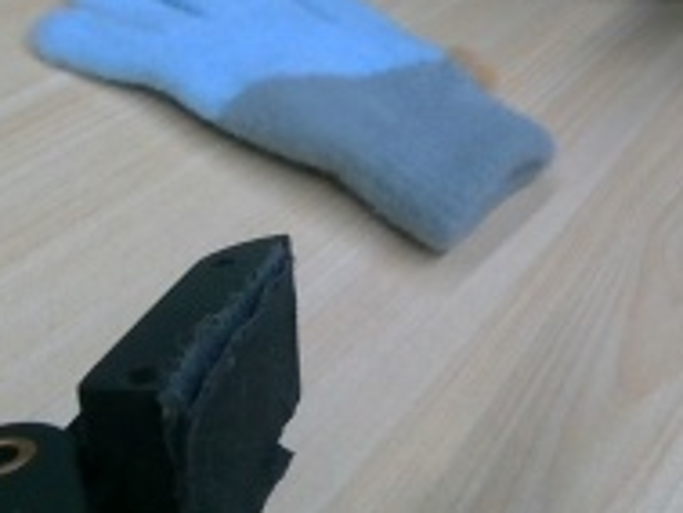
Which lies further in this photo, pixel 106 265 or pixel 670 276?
pixel 670 276

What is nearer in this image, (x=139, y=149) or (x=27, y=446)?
(x=27, y=446)

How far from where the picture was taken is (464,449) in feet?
0.520

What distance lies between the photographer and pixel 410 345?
173mm

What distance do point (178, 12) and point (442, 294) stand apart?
11.0 cm

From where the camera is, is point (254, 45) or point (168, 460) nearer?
point (168, 460)

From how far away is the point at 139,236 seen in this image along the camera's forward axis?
18.2 centimetres

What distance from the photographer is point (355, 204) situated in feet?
0.652

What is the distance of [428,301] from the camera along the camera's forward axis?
0.598ft

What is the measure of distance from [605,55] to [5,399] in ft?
0.702

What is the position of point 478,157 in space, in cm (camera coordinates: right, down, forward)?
(3.4, -2.5, 19.2)

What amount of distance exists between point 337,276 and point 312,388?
30 millimetres

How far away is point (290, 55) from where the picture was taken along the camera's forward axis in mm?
216

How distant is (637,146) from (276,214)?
0.390 feet

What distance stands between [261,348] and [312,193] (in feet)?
0.380

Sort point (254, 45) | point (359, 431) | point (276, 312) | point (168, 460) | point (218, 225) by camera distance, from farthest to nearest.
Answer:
1. point (254, 45)
2. point (218, 225)
3. point (359, 431)
4. point (276, 312)
5. point (168, 460)

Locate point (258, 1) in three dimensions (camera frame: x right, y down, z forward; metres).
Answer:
(-0.023, -0.074, 0.235)

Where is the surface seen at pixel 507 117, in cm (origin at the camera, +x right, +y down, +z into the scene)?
(4.5, -3.8, 20.8)

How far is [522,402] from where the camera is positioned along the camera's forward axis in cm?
16.8

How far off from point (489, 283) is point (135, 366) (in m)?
0.128

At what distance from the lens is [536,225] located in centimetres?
20.4

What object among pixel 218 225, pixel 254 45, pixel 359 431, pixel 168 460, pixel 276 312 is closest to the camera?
pixel 168 460

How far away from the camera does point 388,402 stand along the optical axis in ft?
0.536
